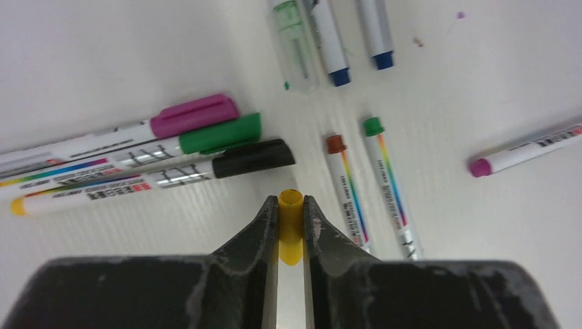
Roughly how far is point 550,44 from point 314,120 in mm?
139

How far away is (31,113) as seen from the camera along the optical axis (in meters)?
0.141

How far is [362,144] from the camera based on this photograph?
0.163 meters

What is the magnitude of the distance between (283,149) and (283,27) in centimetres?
5.9

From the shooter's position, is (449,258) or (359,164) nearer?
(359,164)

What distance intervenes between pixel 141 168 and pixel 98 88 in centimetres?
4.3

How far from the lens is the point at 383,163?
0.159 m

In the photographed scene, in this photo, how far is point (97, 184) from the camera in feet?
0.480

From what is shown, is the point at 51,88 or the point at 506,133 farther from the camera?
the point at 506,133

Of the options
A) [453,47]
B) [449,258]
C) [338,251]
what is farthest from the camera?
[449,258]

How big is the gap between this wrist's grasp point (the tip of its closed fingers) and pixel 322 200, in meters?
0.026

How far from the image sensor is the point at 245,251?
0.080m

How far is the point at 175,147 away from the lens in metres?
0.144

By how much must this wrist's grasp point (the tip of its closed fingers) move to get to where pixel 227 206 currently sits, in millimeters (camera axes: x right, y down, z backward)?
(-35, 4, -13)

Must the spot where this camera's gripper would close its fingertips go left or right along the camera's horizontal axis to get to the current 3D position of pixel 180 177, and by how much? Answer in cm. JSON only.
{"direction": "left", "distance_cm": 5.5}

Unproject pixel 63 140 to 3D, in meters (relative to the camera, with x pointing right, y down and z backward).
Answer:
(-0.115, -0.013, -0.146)

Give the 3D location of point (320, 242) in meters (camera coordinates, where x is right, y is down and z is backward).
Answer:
(0.007, 0.023, -0.086)

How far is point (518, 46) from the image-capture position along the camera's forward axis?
0.162 m

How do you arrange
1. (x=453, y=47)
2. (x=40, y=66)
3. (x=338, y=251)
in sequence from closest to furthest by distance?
(x=338, y=251)
(x=40, y=66)
(x=453, y=47)

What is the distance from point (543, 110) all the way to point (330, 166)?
0.131m

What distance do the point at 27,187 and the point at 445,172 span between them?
218 millimetres

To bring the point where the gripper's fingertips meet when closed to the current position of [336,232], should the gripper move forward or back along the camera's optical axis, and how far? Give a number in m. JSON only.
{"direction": "back", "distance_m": 0.052}

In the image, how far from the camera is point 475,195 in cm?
17.8

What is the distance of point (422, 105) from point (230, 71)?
0.104 m

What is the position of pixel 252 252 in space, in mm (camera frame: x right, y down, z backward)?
(-11, 23, -79)

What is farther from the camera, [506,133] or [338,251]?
[506,133]

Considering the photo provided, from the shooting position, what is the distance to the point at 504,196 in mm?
181
